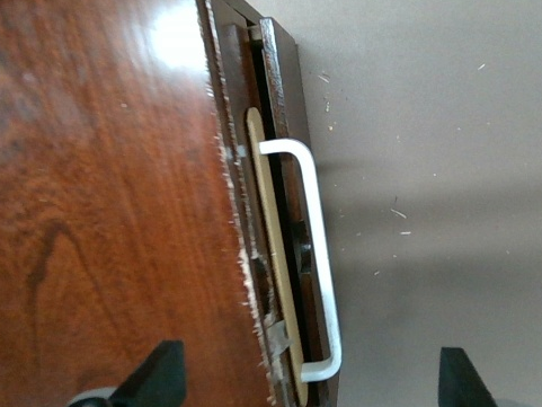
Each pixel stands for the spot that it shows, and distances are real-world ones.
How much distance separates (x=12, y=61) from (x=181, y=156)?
0.095m

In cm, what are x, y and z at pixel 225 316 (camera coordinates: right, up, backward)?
(-2.4, -6.2, -23.9)

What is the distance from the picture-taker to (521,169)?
379mm

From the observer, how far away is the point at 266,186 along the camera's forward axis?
0.860 feet

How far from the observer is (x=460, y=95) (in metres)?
0.376

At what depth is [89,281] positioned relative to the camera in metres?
0.251

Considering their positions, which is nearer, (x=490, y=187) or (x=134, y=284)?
(x=134, y=284)

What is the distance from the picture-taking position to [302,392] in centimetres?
29.2

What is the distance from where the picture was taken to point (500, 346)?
16.47 inches

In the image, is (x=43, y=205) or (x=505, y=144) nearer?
(x=43, y=205)

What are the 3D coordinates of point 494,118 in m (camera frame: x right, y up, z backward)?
(0.198, 0.075, -0.375)

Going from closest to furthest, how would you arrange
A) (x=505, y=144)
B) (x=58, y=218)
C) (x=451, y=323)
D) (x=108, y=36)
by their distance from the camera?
1. (x=108, y=36)
2. (x=58, y=218)
3. (x=505, y=144)
4. (x=451, y=323)

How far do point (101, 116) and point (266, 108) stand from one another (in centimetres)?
11.3

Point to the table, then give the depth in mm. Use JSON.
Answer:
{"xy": [313, 370], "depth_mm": 291}

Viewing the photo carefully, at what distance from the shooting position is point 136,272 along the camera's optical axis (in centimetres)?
24.3

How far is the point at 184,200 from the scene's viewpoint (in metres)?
0.228

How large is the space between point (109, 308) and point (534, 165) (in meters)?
0.364

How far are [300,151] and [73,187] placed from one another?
4.91 inches
